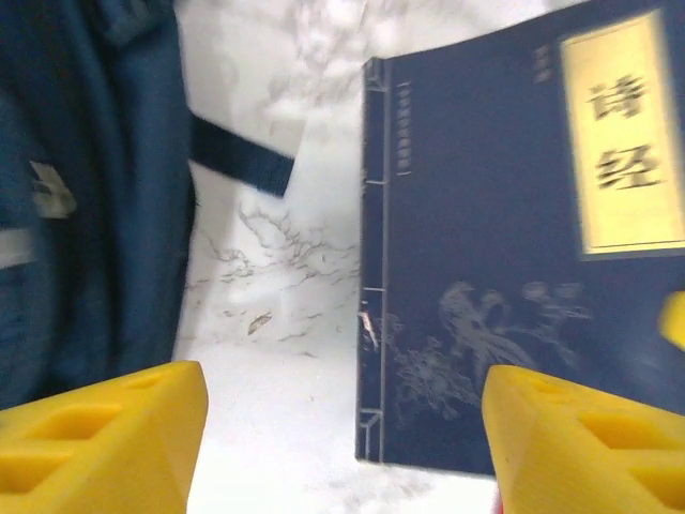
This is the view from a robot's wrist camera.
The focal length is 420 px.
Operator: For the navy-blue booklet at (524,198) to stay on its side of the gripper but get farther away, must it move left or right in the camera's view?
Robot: right
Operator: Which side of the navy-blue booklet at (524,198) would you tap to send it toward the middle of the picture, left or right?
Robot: right
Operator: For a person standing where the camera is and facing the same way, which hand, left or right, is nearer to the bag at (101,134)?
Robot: left
